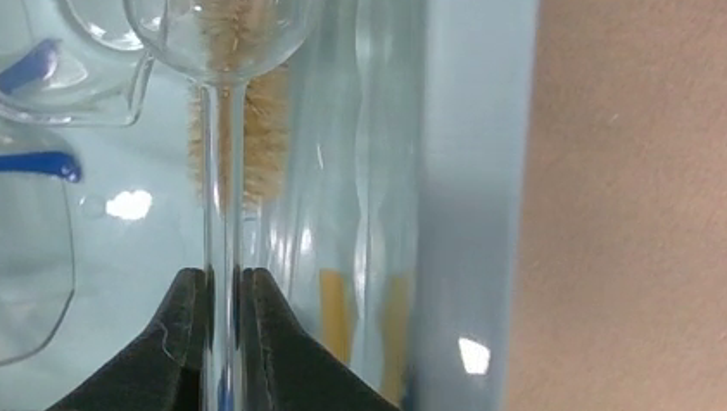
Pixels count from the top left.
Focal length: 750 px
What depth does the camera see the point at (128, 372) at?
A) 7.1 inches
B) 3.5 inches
B) 3.5 inches
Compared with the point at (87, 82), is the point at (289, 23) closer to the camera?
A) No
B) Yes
B) Yes
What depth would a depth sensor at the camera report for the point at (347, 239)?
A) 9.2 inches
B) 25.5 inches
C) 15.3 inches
A) 9.2 inches
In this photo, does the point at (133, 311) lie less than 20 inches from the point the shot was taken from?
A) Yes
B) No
A) Yes
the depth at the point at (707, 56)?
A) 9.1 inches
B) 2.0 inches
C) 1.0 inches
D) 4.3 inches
A) 9.1 inches
